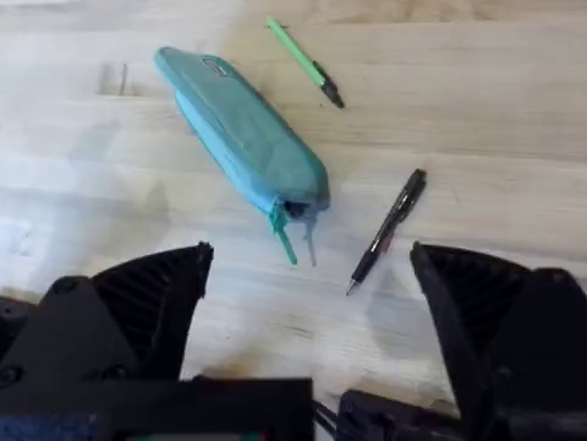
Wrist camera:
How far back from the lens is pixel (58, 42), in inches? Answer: about 25.6 inches
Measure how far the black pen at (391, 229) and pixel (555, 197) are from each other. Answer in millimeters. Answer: about 150 millimeters
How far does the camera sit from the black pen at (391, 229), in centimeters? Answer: about 44.3 centimeters
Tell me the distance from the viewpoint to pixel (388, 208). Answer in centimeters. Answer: about 45.2 centimeters
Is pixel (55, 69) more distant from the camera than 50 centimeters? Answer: yes
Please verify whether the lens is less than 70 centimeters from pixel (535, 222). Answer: yes
